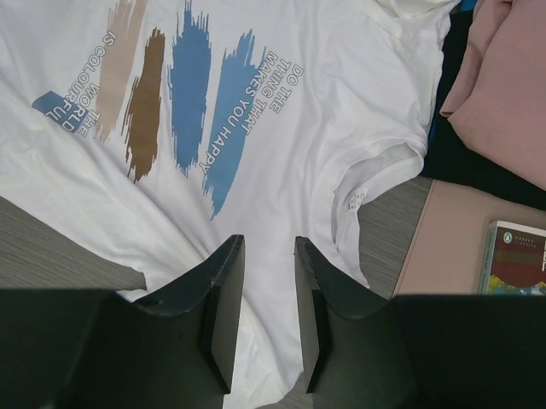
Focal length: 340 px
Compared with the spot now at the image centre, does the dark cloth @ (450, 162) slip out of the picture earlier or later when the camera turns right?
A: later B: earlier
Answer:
A
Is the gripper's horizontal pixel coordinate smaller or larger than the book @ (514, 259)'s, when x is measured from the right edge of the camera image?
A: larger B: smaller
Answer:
A
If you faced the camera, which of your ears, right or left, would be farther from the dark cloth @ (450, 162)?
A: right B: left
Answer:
A
